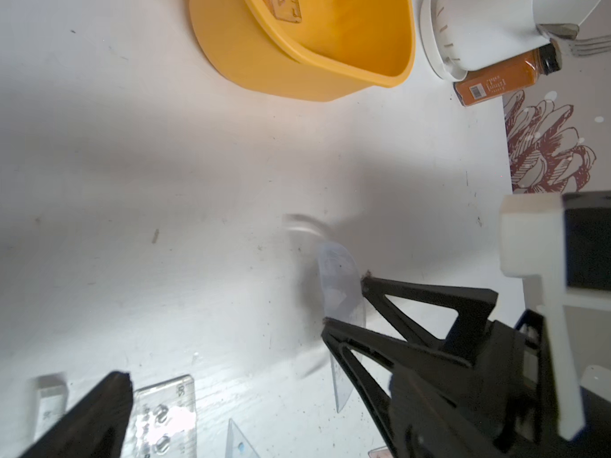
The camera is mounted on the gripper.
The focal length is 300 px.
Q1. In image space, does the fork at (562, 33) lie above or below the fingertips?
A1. above

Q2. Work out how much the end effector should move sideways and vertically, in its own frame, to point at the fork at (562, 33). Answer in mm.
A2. 291 millimeters to the right; 102 millimeters up

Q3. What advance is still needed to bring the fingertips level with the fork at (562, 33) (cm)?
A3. 26.9 centimeters

